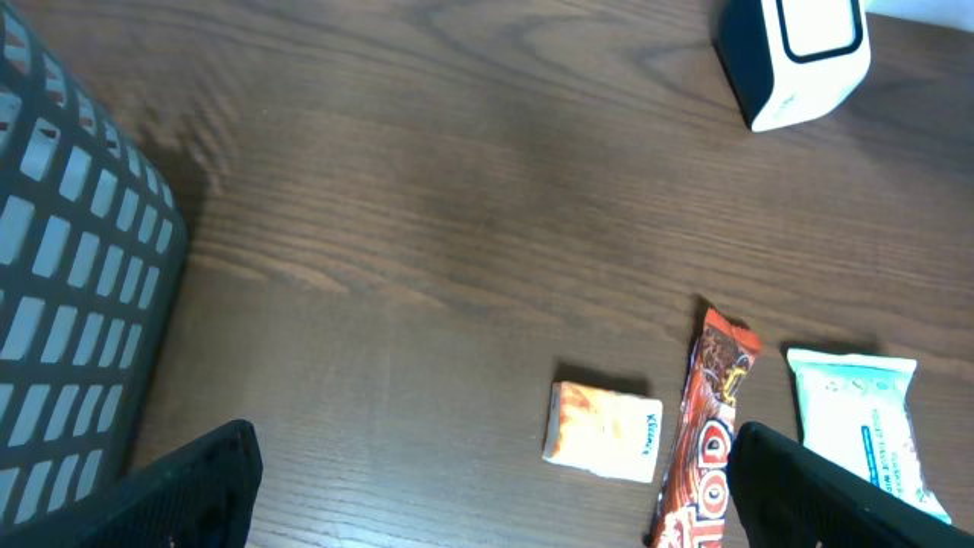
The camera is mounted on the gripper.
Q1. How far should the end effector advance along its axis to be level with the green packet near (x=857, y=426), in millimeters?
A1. Something like 194 mm.

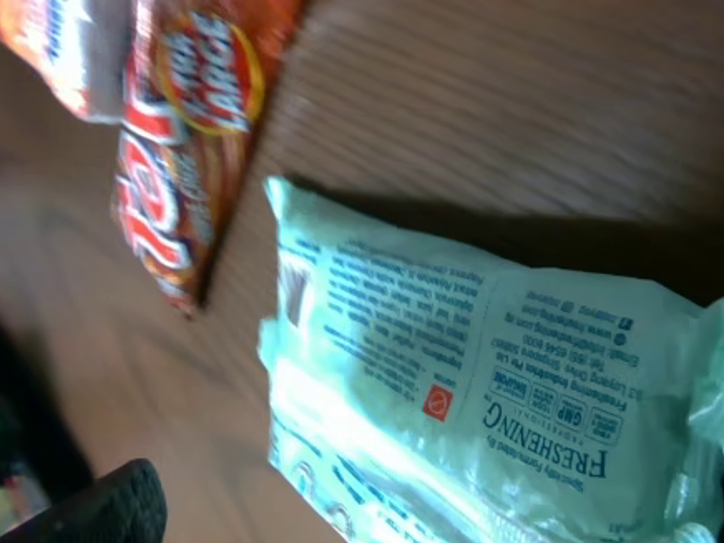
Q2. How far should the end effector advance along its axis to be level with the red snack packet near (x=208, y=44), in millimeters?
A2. Something like 75 mm.

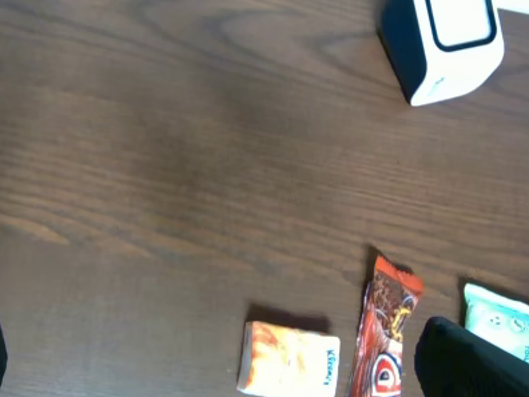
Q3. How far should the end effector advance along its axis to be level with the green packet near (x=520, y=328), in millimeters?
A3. Something like 198 mm.

